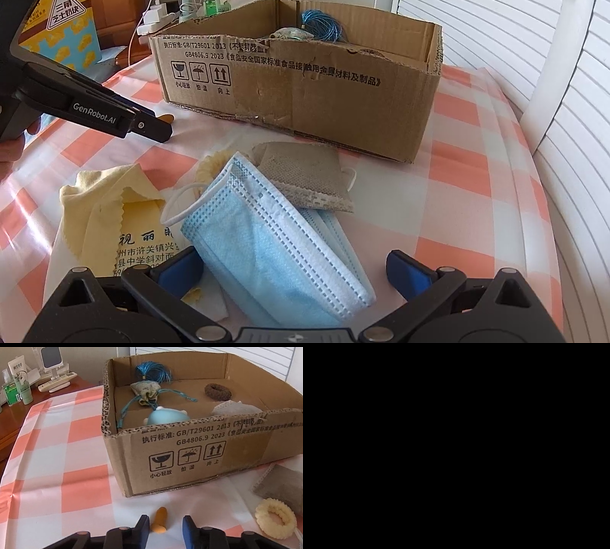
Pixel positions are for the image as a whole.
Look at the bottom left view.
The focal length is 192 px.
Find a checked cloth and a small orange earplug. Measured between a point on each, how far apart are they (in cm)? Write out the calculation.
Checked cloth: pixel (48, 435), depth ≈ 25.0 cm
Small orange earplug: pixel (159, 521), depth ≈ 16.3 cm
Gap in the image plane ≈ 20.2 cm
Depth gap = 25.0 - 16.3 = 8.7 cm
Straight-line distance = sqrt(gap in the image plane^2 + depth gap^2) = sqrt(20.2^2 + 8.7^2) = 22.0 cm
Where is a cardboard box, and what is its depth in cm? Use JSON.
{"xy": [220, 456], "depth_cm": 17.3}
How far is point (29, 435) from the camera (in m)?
0.249
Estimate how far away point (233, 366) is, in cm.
33.6
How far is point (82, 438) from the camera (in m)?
0.245
